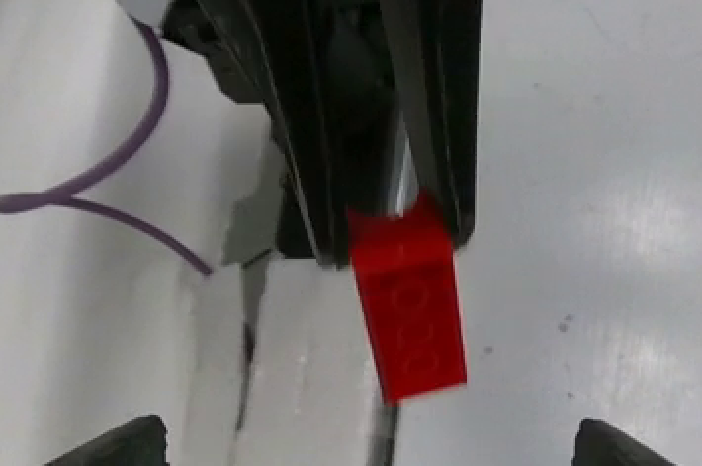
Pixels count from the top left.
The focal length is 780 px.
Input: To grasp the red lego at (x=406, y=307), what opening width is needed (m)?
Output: Roughly 0.015m.
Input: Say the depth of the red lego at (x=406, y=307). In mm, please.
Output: Roughly 125mm.
